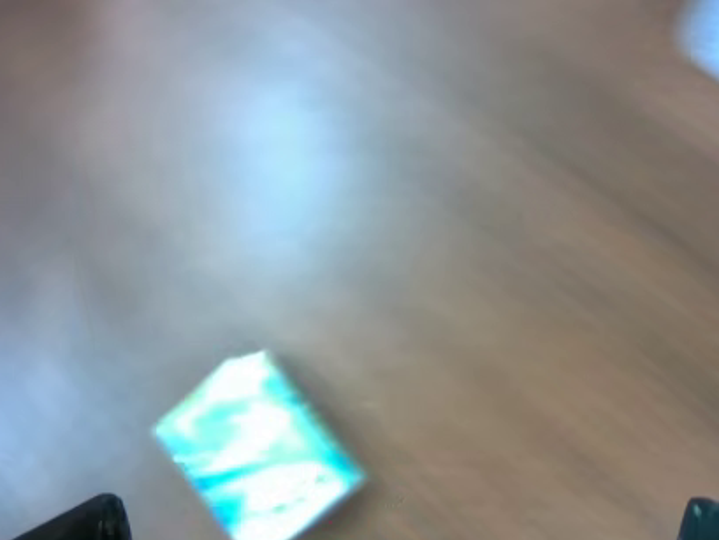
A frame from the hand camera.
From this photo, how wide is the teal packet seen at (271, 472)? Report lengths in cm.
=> Around 6.1 centimeters.
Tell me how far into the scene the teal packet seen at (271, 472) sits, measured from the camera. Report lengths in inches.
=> Around 9.9 inches.
